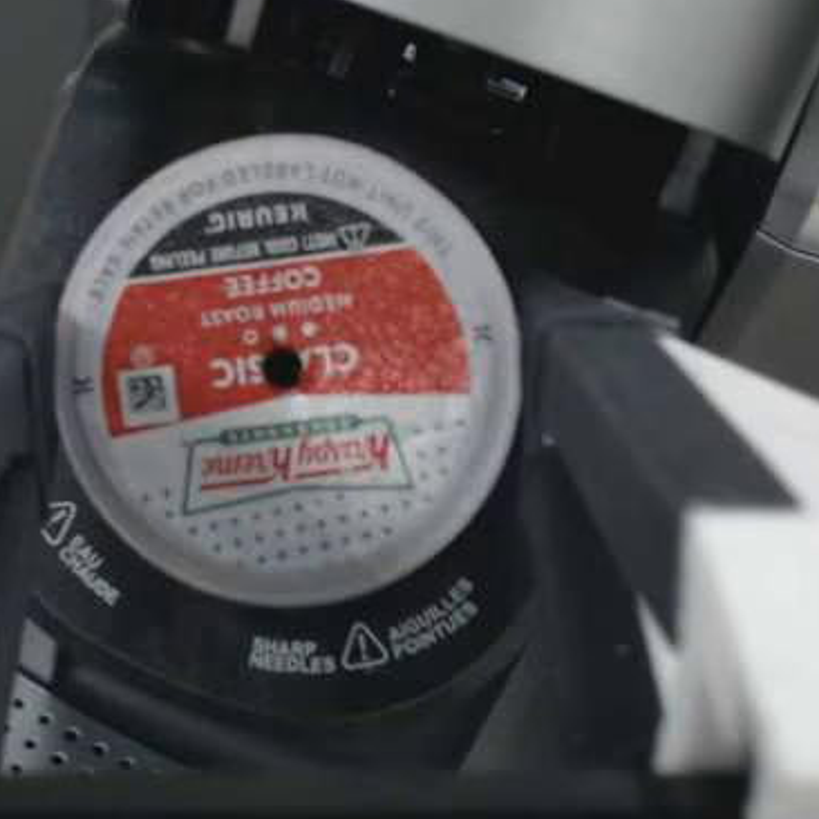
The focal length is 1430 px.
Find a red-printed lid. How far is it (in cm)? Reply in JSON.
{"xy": [289, 372], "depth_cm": 11.7}
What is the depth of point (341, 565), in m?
0.117
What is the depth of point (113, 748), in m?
0.418
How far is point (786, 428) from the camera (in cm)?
8.2
